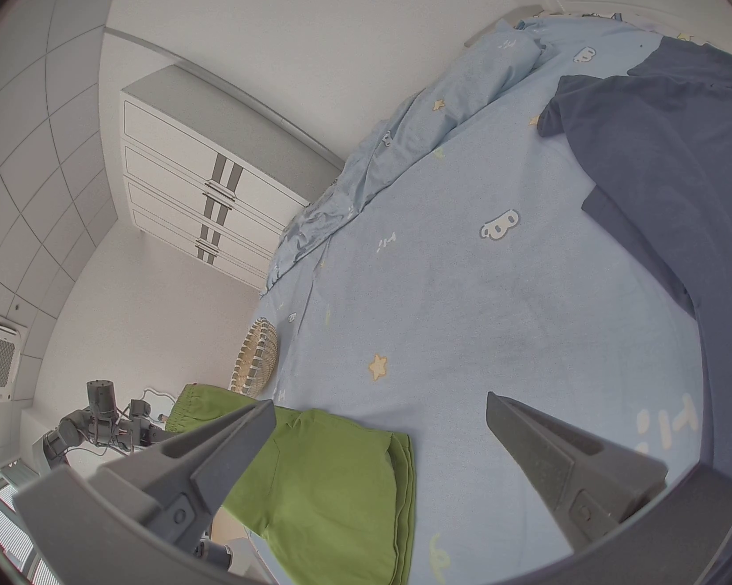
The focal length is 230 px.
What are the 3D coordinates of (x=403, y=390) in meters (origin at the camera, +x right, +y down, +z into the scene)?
(0.044, 0.115, 0.253)

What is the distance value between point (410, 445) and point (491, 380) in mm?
106

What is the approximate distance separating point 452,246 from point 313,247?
648mm

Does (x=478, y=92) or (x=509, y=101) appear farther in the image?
(x=478, y=92)

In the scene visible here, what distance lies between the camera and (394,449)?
206mm

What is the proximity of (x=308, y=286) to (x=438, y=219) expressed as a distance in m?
0.475

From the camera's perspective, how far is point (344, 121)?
52.14 inches

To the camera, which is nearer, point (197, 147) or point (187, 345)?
point (197, 147)

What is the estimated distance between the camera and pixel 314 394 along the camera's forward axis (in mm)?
399

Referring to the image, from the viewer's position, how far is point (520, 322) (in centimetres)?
18.2

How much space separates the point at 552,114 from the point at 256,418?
421 mm

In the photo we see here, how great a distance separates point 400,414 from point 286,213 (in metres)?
1.519

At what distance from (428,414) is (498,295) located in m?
0.142

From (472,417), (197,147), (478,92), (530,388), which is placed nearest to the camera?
(530,388)

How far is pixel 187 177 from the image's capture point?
1247 millimetres

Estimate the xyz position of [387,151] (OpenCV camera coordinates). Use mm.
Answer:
(54, -373, 548)

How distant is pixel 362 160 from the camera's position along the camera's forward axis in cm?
67.6

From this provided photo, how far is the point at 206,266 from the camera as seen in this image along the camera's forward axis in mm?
2408

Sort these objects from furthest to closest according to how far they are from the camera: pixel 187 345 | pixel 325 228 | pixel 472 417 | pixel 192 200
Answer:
pixel 187 345, pixel 192 200, pixel 325 228, pixel 472 417

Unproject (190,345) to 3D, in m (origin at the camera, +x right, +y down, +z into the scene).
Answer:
(-2.517, 0.763, 2.774)

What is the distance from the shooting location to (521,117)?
0.270 m

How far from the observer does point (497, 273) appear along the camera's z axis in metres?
0.222
